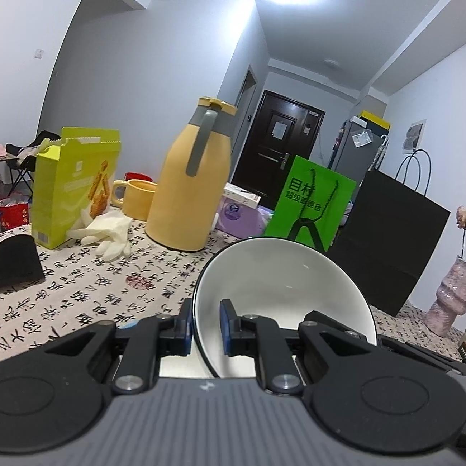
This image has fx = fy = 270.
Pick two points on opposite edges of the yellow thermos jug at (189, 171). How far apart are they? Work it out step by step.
Physical size ≈ 13.6 cm
Edges: (164, 163), (225, 183)
Size in the image = √((225 − 164)² + (183 − 163)²) = 64 px
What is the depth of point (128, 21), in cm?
263.8
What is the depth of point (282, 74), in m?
4.346
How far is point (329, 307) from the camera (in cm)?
17.4
